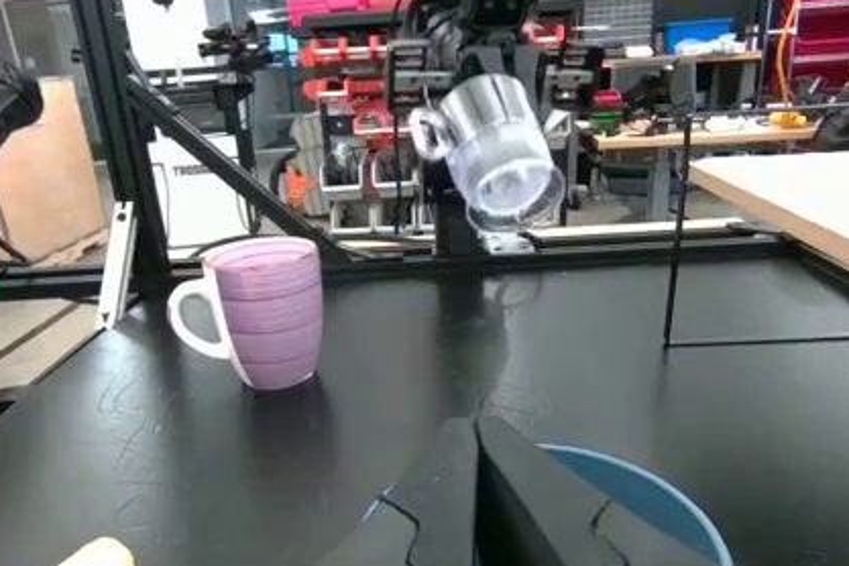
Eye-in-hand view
Query: Would a depth camera at this viewpoint give the blue cup a greater depth reading than the mug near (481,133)?
Result: no
Query: Were both items moved onto the same ray from the camera without changing their distances, which would be the occluded one, the blue cup or the mug?
Result: the mug
